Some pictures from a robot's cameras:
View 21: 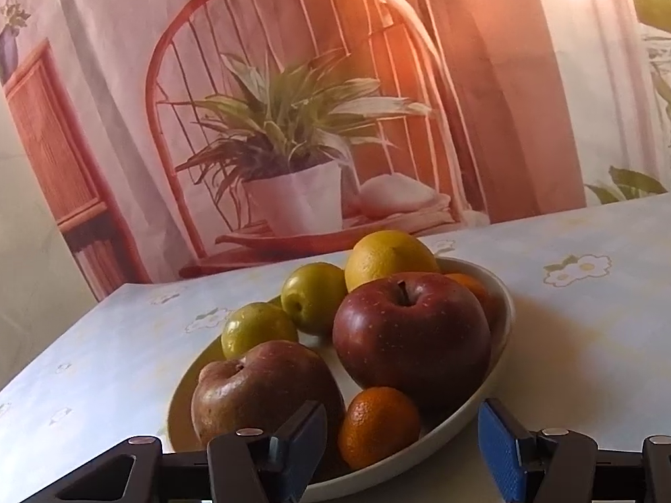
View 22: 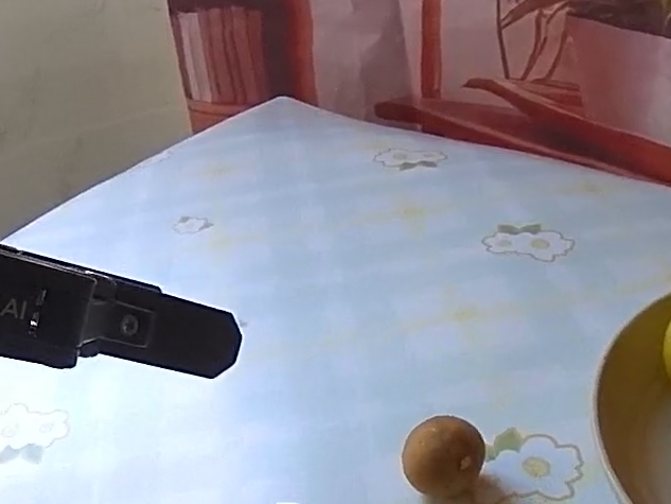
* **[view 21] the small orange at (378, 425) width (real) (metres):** 0.033
